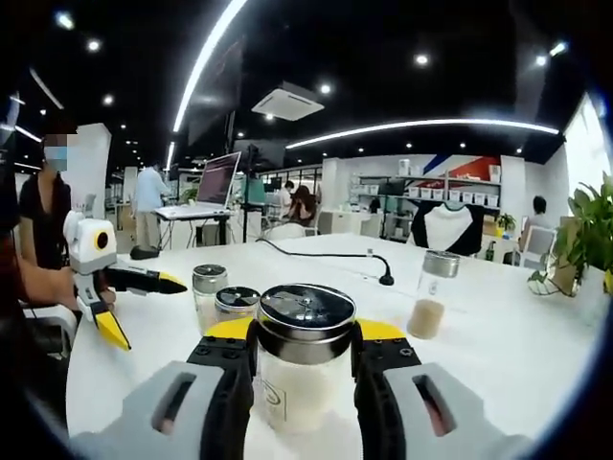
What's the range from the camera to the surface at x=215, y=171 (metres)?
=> ~0.843 metres
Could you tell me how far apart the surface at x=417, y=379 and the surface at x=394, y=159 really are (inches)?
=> ~231.0 inches
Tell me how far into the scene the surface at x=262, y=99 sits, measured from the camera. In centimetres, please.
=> ~266.9 centimetres
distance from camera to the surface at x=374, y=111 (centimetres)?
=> ~337.0 centimetres
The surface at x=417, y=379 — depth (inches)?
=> ~1.9 inches
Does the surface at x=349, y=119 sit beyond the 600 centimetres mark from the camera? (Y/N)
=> N
